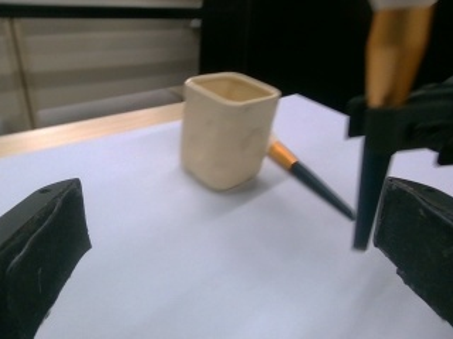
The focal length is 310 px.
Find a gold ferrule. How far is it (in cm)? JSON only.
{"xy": [392, 86], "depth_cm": 15.4}
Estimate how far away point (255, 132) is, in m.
0.318
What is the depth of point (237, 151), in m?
0.318
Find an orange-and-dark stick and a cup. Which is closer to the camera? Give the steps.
Orange-and-dark stick: pixel (285, 158), depth ≈ 40.3 cm
Cup: pixel (230, 108), depth ≈ 28.9 cm
Comparison: 28.9 < 40.3
Answer: cup
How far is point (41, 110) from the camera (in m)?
1.452
